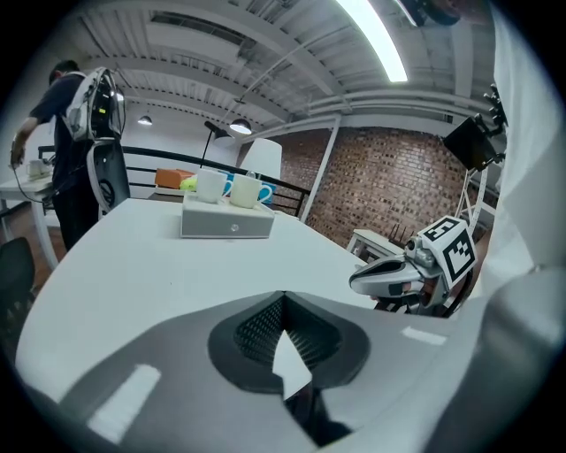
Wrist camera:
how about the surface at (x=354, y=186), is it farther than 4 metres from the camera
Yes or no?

No.

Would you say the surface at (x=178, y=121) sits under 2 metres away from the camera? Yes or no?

No.

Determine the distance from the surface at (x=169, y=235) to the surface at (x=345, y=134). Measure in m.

2.84 metres.

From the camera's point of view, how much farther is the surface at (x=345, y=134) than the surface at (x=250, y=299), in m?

1.95 metres.

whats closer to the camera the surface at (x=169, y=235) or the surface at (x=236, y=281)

The surface at (x=236, y=281).

